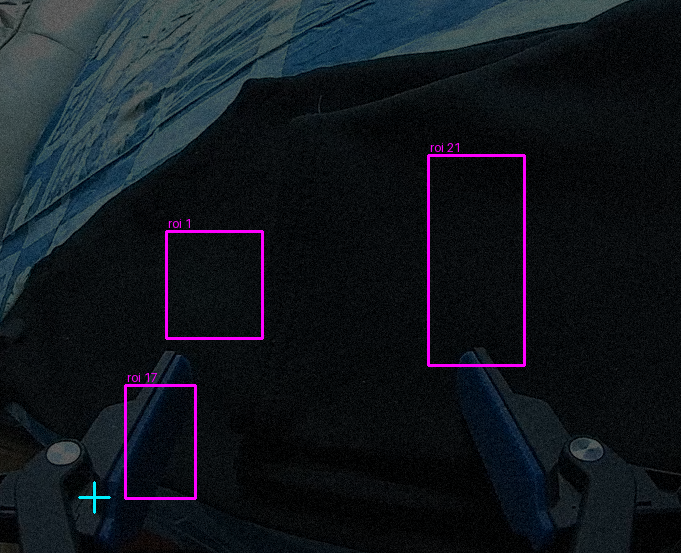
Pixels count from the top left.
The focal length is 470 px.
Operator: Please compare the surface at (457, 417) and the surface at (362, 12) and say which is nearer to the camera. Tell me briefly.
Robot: Going with the surface at (457, 417).
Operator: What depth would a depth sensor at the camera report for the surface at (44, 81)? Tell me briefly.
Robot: Roughly 38.0 in from the viewpoint.
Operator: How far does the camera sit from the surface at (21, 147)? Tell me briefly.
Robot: The depth is 36.3 in.
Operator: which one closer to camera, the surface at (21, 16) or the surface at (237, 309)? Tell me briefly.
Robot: The surface at (237, 309) sits closer.
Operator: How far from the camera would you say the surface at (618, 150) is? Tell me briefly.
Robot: Maybe 4.3 in.
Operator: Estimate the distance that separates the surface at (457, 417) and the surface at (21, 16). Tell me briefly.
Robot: Somewhere around 57.3 in.
